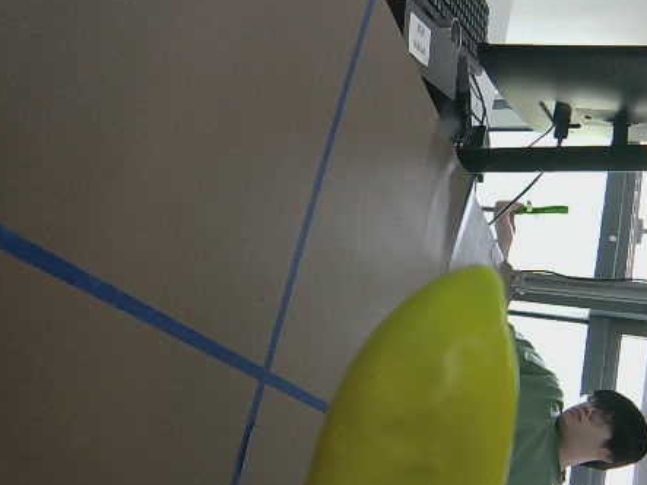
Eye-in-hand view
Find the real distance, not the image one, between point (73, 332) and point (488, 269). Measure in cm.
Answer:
27.2 centimetres
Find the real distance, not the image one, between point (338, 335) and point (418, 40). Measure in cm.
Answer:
43.7 centimetres
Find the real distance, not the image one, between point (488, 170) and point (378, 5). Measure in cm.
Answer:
52.1 centimetres
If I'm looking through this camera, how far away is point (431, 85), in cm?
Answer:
Maybe 95.6 centimetres.
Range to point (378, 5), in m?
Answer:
The depth is 0.676 metres.
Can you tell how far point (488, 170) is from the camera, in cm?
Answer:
Its depth is about 113.6 centimetres.
